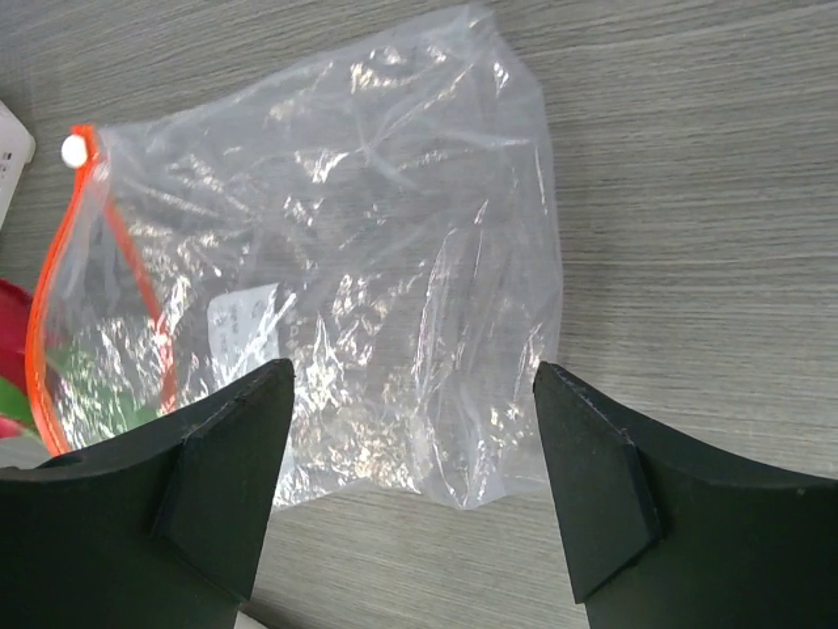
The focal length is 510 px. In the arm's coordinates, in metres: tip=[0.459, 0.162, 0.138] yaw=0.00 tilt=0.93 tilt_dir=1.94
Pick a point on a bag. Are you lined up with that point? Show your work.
Bag: pixel (342, 290)
Spot straight below the gripper: (514, 346)
Error right in the picture ≈ -0.094 m
Error up in the picture ≈ 0.027 m
Picture right, in the arm's axes = (cos(yaw), sin(yaw)) = (cos(0.00), sin(0.00)) = (1.000, 0.000)
Picture up, in the arm's axes = (-sin(yaw), cos(yaw)) = (0.000, 1.000)
Move = error right · picture right + error up · picture up = -0.094 · (1.000, 0.000) + 0.027 · (0.000, 1.000) = (-0.094, 0.027) m
Goal = tip + move = (0.459, 0.162) + (-0.094, 0.027) = (0.365, 0.189) m
Length of the move = √((-0.094)² + 0.027²) = 0.098 m
Lined up (within 0.02 m)? 0.098 ≥ 0.02, so no
